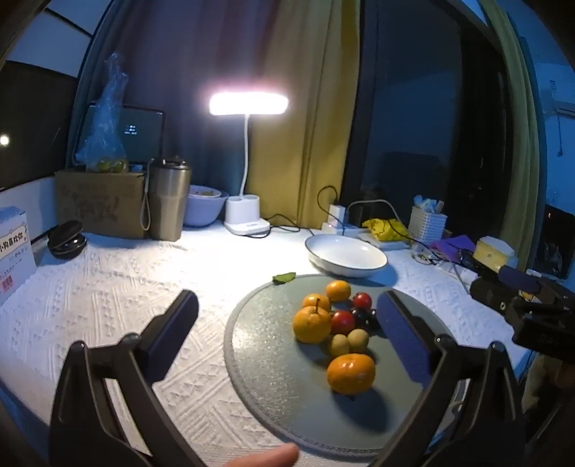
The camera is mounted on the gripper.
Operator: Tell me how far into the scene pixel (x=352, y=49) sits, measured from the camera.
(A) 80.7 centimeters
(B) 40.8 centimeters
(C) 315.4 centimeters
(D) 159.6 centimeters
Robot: B
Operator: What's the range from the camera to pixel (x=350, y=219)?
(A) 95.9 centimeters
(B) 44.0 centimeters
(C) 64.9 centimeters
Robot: C
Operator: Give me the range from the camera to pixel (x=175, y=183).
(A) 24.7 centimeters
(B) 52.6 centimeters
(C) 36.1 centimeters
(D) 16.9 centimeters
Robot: C
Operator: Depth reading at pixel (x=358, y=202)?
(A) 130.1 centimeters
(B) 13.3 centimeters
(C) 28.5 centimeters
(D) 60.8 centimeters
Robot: D
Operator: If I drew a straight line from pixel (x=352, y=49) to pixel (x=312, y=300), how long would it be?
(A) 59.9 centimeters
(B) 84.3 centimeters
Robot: A
